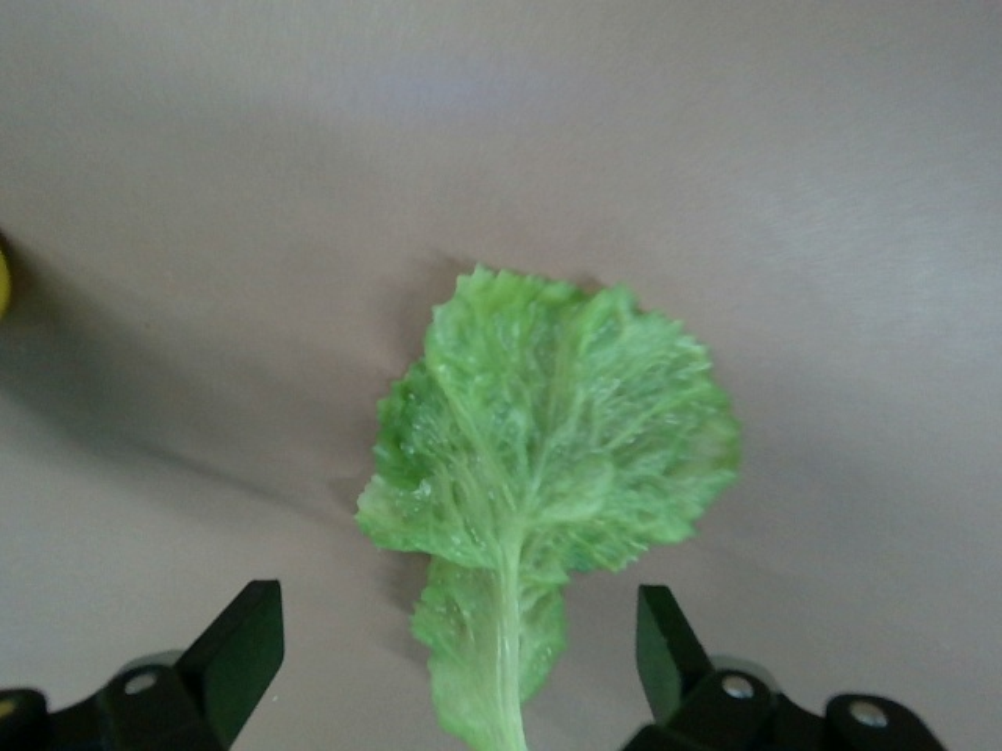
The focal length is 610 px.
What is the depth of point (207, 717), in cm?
11.2
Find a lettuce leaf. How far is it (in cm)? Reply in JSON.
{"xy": [558, 434], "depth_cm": 19.0}
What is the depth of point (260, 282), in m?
0.195
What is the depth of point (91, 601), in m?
0.233
